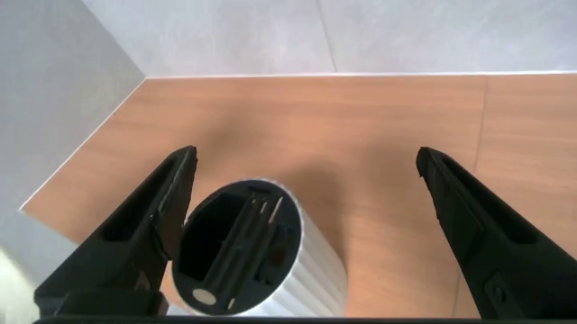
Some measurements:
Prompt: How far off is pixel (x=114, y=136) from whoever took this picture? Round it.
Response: 38 in.

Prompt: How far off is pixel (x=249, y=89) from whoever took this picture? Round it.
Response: 33 in.

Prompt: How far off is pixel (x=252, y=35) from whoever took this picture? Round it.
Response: 27 in.

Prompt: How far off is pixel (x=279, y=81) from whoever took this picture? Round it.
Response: 30 in.

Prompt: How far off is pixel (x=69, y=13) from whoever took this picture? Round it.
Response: 34 in.

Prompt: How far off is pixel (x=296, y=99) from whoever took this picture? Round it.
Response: 28 in.

